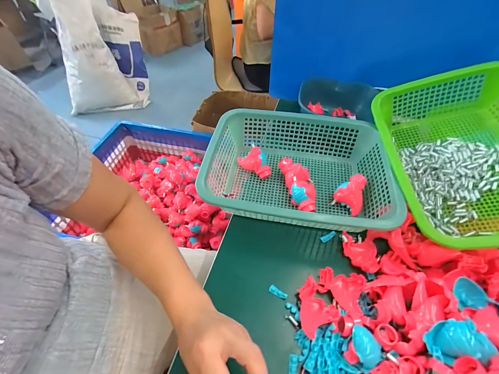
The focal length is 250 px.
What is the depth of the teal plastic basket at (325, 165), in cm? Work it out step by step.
Opposite edges: (197, 175), (407, 206)
Physical size ~ 43.1 cm
Size in the image = sqrt((407 - 197)**2 + (206 - 175)**2) = 212 px
Distance = focal length * physical size / size in the image = 250 * 43.1 / 212 = 50.8 cm
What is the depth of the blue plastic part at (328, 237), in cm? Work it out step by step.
Opposite edges: (320, 241), (336, 233)
Physical size ~ 3.3 cm
Size in the image = sqrt((336 - 320)**2 + (241 - 233)**2) = 18 px
Distance = focal length * physical size / size in the image = 250 * 3.3 / 18 = 45.8 cm
